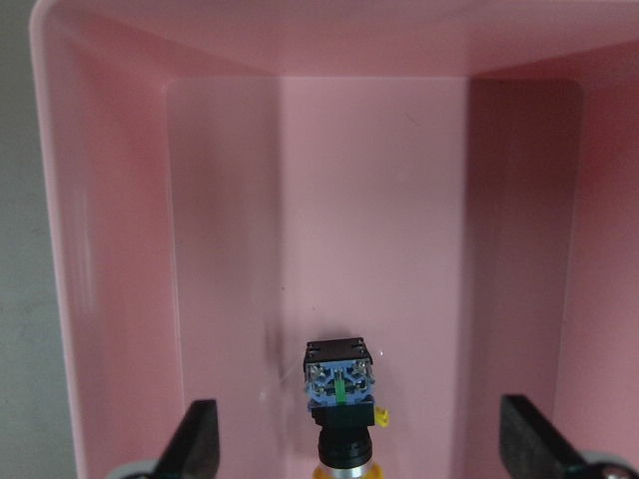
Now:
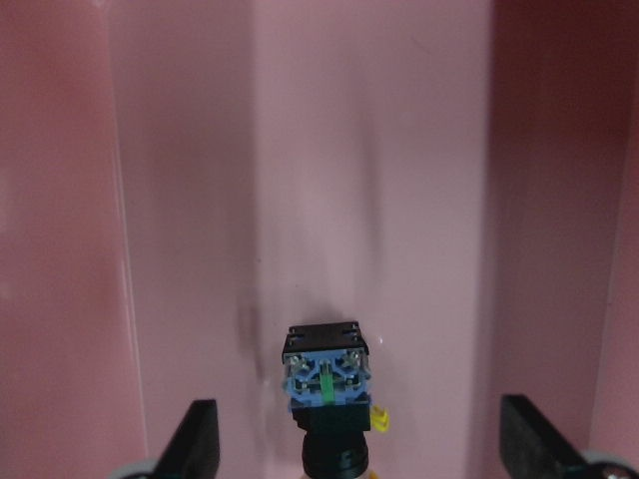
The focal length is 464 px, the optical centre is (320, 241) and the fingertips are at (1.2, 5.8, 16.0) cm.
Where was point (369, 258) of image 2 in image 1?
[372, 286]
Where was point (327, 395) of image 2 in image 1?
[340, 397]
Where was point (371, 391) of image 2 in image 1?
[375, 394]
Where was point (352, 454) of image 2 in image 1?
[360, 445]
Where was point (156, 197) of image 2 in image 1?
[200, 237]
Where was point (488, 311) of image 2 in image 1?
[468, 329]
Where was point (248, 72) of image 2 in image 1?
[276, 140]
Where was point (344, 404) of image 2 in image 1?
[353, 404]
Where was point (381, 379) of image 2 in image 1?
[382, 384]
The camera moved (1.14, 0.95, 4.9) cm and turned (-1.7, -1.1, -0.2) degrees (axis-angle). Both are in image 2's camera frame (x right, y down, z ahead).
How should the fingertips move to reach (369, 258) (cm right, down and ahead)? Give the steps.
In image 1: (372, 286)
Lens distortion: small
Corrected for the turn = (372, 286) rotated by (1.7, 1.1, 0.2) degrees = (381, 272)
Shift in y = 272 - 258 = 14 px
Pixels from centre = 272 - 241 = 31 px
Depth = (focal length × move down - pixels from centre × move ahead) / shift = (464 × 0.95 - 31 × 4.9) / 14 = (440.8 - 151.9) / 14 = 288.9 / 14 = 20.6 cm
Right of the camera = (x - centre x) × depth / focal length = (369 - 320) × 20.6 / 464 = 2.2 cm
Down from the camera = (y - centre y) × depth / focal length = (258 - 241) × 20.6 / 464 = 0.8 cm
Offset = (right, down, depth) - fingertips = (2.2, 0.8, 20.6) - (1.2, 5.8, 16.0) = (1.0, -5.0, 4.6) cm
Between the fingers? no
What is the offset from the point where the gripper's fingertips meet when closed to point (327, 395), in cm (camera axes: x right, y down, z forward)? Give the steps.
In image 1: (340, 397)
Lens distortion: small
Corrected for the turn = (340, 397) rotated by (1.7, 1.1, 0.2) degrees = (348, 382)
Shift in x = 348 - 327 = 21 px
Pixels from centre = 348 - 320 = 28 px
Depth = (focal length × move right - pixels from centre × move ahead) / shift = (464 × 1.14 - 28 × 4.9) / 21 = (528.96 - 137.2) / 21 = 391.76 / 21 = 18.7 cm
Right of the camera = (x - centre x) × depth / focal length = (327 - 320) × 18.7 / 464 = 0.3 cm
Down from the camera = (y - centre y) × depth / focal length = (395 - 241) × 18.7 / 464 = 6.2 cm
Offset = (right, down, depth) - fingertips = (0.3, 6.2, 18.7) - (1.2, 5.8, 16.0) = (-0.9, 0.4, 2.7) cm
Between the fingers? no
